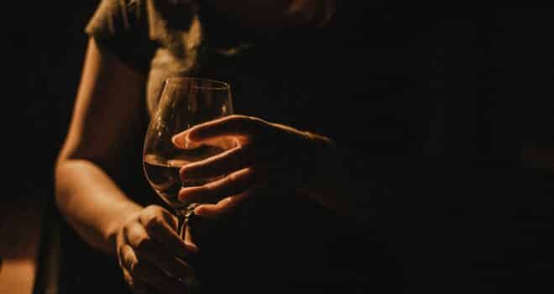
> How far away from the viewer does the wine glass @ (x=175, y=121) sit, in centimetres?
64.2 centimetres or so.
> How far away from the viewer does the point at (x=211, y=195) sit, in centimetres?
62.8 centimetres or so.
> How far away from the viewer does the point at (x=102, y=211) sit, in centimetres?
86.5 centimetres or so.
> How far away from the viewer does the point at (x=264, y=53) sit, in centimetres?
91.9 centimetres or so.
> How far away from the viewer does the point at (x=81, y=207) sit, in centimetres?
90.5 centimetres or so.
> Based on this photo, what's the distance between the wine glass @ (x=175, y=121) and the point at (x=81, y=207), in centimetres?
Estimated: 33.1 centimetres.
